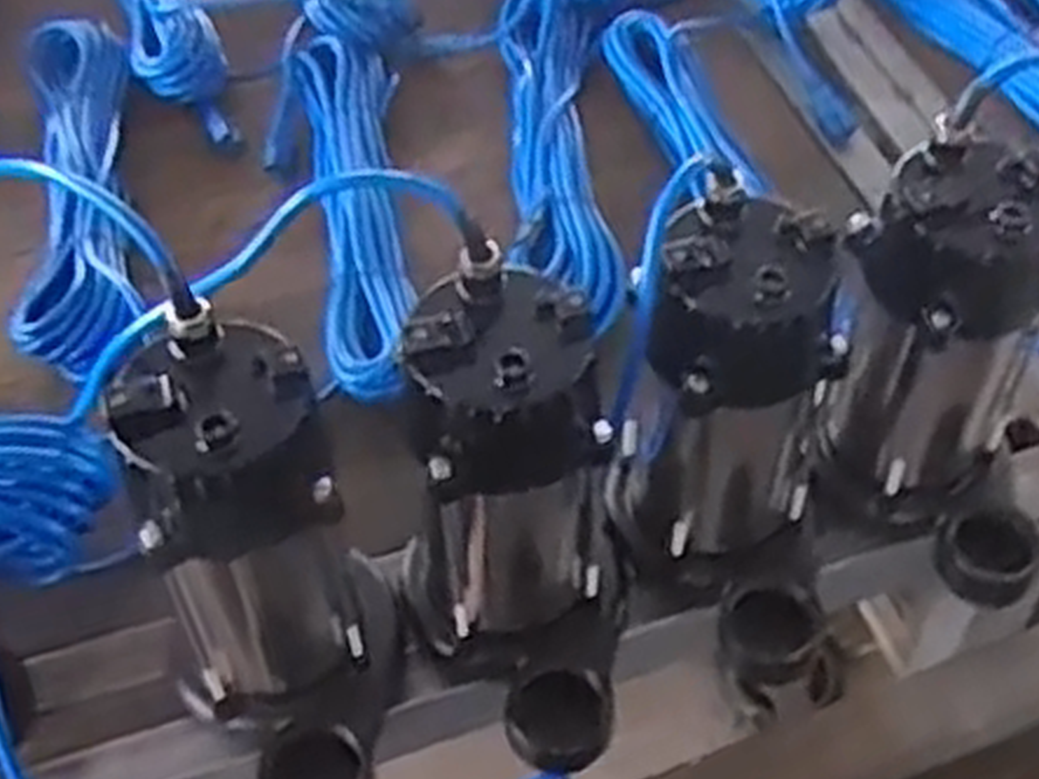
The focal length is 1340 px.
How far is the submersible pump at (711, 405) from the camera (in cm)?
68.3
